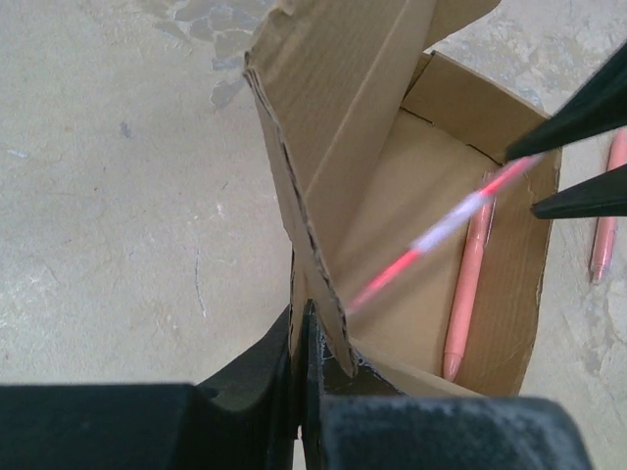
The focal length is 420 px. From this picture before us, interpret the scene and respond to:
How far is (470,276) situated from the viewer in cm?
25.4

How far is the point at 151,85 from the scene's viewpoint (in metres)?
0.254

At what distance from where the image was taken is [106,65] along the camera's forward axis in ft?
0.826

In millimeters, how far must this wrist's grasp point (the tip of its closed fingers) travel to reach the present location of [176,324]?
96

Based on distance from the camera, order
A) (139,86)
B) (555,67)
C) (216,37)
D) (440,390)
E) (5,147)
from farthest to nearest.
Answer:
(555,67) > (216,37) > (139,86) > (5,147) > (440,390)

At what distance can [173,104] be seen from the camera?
0.832ft

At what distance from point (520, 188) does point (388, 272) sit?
10.8 cm

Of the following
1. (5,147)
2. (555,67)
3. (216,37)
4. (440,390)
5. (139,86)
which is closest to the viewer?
(440,390)

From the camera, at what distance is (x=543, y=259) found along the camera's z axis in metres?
0.223

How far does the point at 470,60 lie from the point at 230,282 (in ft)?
0.841

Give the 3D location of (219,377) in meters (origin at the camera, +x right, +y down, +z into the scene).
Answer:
(-0.019, 0.028, 0.084)

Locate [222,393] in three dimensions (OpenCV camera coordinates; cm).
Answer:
(-1.6, 2.7, 7.3)

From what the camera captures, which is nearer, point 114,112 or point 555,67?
point 114,112

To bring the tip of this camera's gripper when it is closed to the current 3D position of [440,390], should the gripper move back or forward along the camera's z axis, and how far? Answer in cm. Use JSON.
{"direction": "forward", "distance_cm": 4.6}

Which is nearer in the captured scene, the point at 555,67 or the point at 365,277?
the point at 365,277

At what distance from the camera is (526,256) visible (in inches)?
9.20

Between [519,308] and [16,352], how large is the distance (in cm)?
24.7

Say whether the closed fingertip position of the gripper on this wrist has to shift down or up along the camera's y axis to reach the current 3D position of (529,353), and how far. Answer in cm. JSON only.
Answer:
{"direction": "down", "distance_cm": 3.3}

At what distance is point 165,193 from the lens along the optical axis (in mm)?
234

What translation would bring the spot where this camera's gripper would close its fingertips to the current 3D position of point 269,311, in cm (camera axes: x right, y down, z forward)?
(-2.2, 1.6, 7.8)

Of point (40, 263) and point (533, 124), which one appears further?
point (533, 124)

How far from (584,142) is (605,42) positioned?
131mm

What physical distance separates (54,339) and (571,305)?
0.305m

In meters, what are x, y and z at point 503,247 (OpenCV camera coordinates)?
(0.116, 0.007, 0.252)

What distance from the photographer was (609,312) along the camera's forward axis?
281mm

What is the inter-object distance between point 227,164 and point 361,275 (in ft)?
0.333

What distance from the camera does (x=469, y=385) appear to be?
220mm
